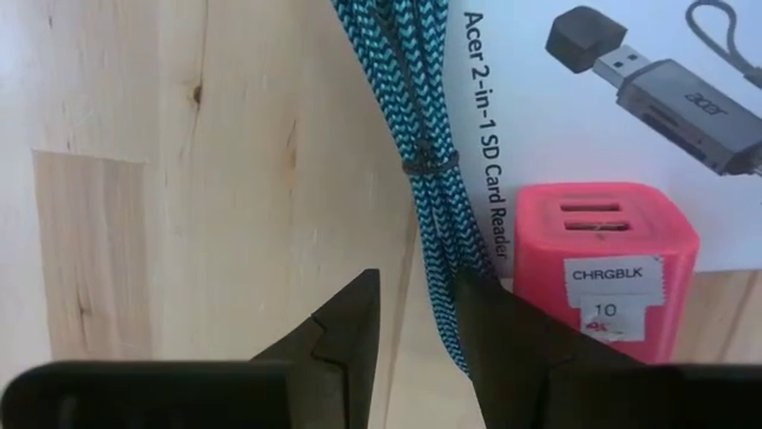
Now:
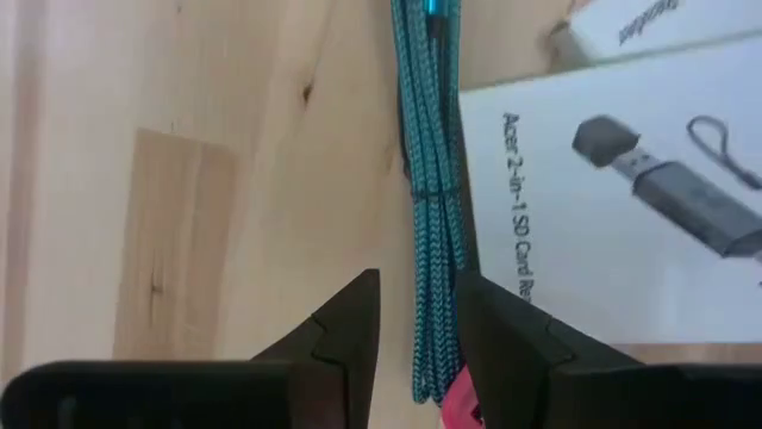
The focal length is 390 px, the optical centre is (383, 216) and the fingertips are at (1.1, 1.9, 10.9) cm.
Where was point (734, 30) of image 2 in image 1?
out of view
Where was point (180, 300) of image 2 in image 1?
[111, 319]
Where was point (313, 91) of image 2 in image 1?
[203, 91]
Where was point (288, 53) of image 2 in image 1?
[171, 55]
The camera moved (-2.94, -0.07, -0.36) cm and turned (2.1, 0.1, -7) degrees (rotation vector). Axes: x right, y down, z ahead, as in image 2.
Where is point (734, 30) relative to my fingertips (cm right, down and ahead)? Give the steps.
Match in image 1: out of view, so can't triangulate
Estimated depth ≈ 10.1 cm
Right of the camera = (x - centre x) × depth / focal length = (734 - 383) × 10.1 / 390 = 9.1 cm
Down from the camera = (y - centre y) × depth / focal length = (30 - 216) × 10.1 / 390 = -4.8 cm
From the fingertips = (right, down, depth) - fingertips = (9.1, -4.8, 10.1) - (1.1, 1.9, 10.9) = (8.0, -6.7, -0.8) cm
Would closing now pinch that exact spot? no
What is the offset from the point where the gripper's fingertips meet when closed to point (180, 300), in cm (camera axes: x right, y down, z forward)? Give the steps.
Match in image 1: (111, 319)
Lens distortion: small
Without the rotation = (111, 319) rotated by (-2.1, -0.1, 7) degrees = (96, 300)
Shift in x = 96 - 180 = -84 px
Pixels from centre = 96 - 383 = -287 px
Depth = (focal length × move right - pixels from centre × move ahead) / shift = (390 × (-2.94) - (-287) × (-0.36)) / (-84) = (-1146.6 - 103.32) / (-84) = -1249.92 / (-84) = 14.9 cm
Right of the camera = (x - centre x) × depth / focal length = (180 - 383) × 14.9 / 390 = -7.8 cm
Down from the camera = (y - centre y) × depth / focal length = (300 - 216) × 14.9 / 390 = 3.2 cm
From the fingertips = (right, down, depth) - fingertips = (-7.8, 3.2, 14.9) - (1.1, 1.9, 10.9) = (-8.9, 1.3, 4.0) cm
Would closing now pinch that exact spot? no
